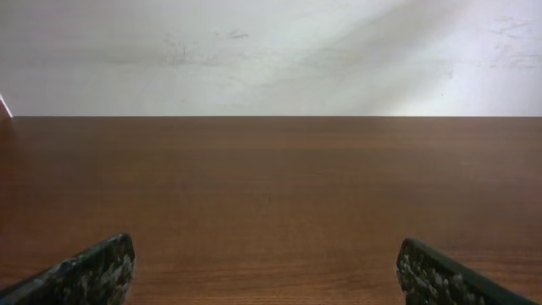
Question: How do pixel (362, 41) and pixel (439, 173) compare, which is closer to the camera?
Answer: pixel (439, 173)

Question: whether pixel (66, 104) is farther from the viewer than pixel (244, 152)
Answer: Yes

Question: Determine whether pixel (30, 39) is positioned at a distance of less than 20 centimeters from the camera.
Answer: No

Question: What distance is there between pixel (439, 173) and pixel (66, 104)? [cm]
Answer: 75.7

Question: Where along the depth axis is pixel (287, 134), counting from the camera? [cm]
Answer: 54.9

